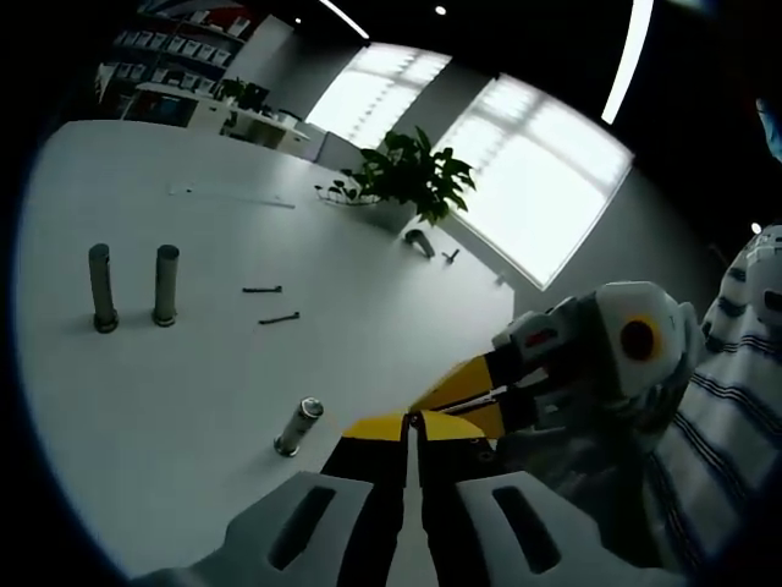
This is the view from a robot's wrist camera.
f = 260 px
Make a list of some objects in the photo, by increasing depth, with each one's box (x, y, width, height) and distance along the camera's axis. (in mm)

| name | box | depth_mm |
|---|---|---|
| dark metal cylinder | [274, 397, 50, 60] | 121 |
| green potted plant | [315, 127, 160, 107] | 780 |

